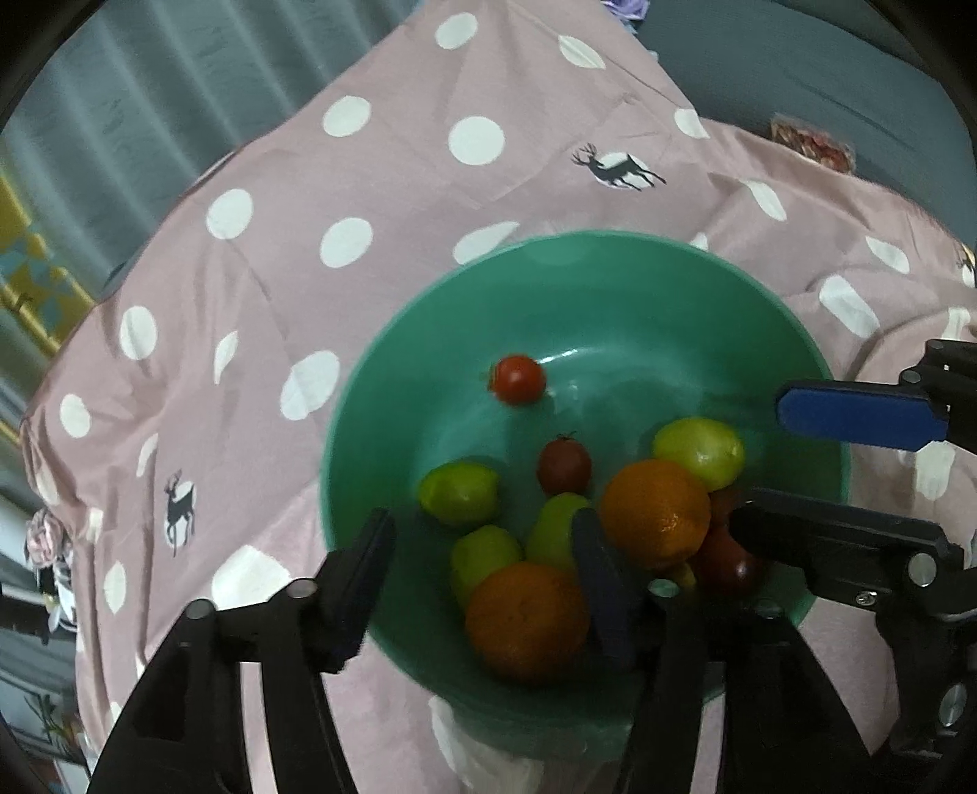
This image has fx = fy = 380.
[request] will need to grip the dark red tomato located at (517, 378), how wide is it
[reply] The dark red tomato located at (517, 378) is approximately 1.2 inches in width.
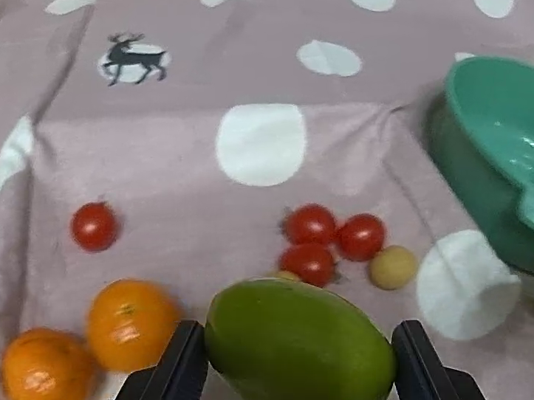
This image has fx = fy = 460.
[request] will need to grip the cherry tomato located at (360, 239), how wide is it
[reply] The cherry tomato located at (360, 239) is approximately 1.2 inches in width.
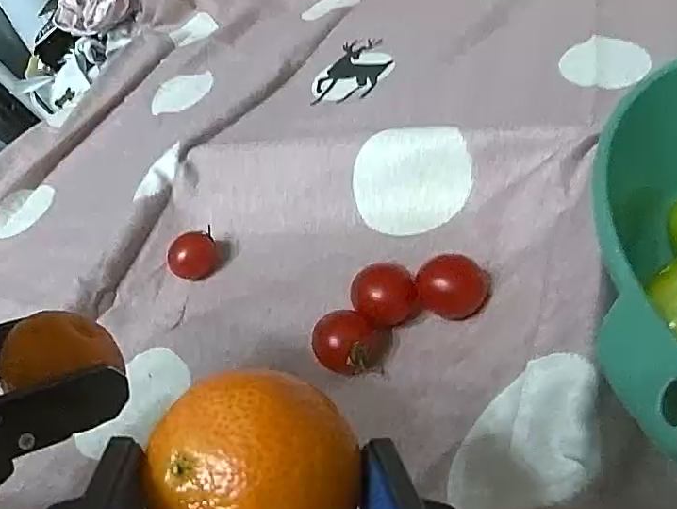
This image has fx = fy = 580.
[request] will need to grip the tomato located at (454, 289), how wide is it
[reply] The tomato located at (454, 289) is approximately 1.2 inches in width.
